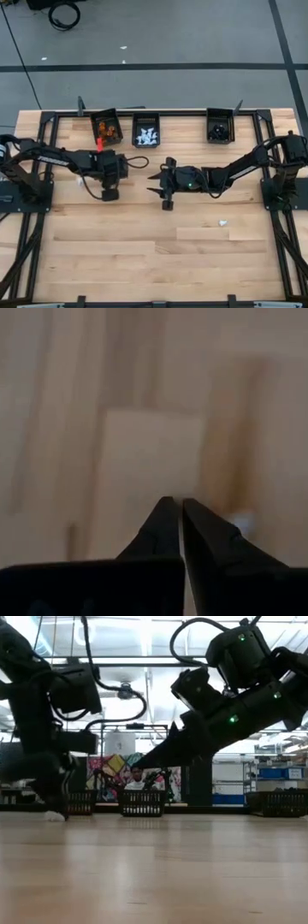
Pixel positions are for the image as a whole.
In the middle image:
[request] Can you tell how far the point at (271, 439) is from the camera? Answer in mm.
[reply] 101 mm
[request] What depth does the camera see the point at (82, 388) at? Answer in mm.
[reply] 112 mm
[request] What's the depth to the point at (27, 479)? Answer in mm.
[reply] 117 mm
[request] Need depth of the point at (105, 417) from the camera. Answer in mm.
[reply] 111 mm
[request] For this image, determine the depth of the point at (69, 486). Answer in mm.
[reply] 114 mm
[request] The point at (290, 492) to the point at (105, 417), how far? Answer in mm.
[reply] 76 mm
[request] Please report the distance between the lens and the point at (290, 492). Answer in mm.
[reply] 100 mm
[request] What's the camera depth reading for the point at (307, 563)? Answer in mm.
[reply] 100 mm
